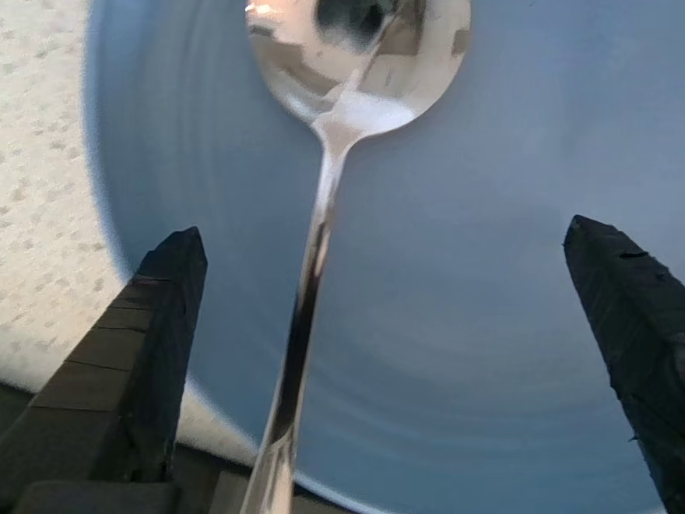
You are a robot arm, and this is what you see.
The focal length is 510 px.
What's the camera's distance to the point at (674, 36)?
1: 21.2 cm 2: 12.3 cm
2: 12.3 cm
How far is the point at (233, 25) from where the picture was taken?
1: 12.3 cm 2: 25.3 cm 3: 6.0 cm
1: 12.3 cm
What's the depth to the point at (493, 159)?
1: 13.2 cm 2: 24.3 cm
1: 13.2 cm
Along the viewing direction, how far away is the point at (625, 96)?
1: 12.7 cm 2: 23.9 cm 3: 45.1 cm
1: 12.7 cm
